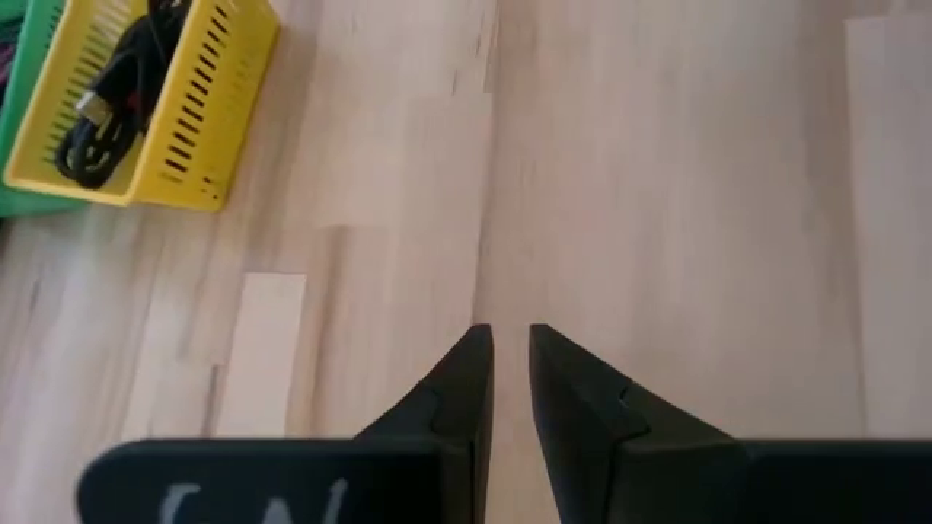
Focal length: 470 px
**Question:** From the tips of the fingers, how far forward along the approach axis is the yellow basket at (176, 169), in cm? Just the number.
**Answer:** 14.0

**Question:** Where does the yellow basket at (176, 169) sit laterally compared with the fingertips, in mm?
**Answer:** left 158

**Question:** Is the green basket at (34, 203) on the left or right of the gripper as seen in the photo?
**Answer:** left

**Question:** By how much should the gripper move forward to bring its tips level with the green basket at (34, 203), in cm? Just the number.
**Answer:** 20.1

